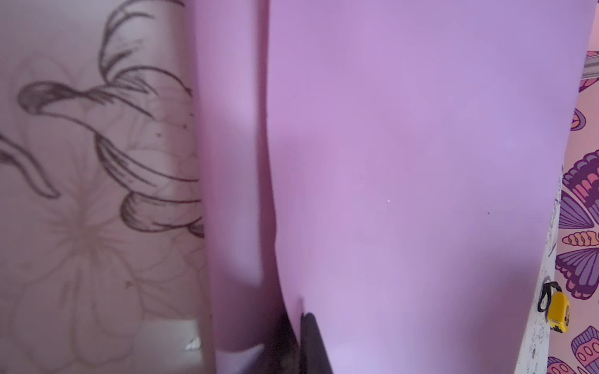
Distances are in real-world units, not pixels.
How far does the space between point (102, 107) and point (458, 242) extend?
0.484 ft

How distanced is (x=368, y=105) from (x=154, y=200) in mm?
74

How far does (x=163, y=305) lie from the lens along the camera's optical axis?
0.071 metres

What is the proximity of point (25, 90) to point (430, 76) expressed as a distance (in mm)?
126

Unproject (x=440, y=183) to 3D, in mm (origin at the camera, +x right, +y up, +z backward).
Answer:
(64, 2, -122)

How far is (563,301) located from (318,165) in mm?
653

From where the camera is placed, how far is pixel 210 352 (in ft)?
0.265

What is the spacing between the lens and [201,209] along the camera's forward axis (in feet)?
0.248

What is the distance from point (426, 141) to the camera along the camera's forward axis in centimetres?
11.4

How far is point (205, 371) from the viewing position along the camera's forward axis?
80mm

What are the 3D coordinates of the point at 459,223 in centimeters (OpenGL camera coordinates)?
(7.8, -1.6, -13.1)

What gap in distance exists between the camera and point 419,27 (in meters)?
0.103

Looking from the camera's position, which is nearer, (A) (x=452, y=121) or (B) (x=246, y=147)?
(B) (x=246, y=147)

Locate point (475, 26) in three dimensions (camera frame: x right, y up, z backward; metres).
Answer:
(0.080, 0.068, -0.118)

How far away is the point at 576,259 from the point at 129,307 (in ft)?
2.688

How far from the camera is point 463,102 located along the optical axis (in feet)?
0.400

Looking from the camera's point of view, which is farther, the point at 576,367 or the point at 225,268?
the point at 576,367

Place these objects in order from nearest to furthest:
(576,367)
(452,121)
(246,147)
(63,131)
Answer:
(63,131) < (246,147) < (452,121) < (576,367)

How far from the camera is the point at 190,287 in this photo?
7.5 centimetres

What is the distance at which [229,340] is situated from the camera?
0.273 ft

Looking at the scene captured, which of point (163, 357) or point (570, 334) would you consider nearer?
point (163, 357)

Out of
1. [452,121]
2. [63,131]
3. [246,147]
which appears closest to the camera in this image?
[63,131]

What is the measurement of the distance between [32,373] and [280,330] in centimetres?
6.1
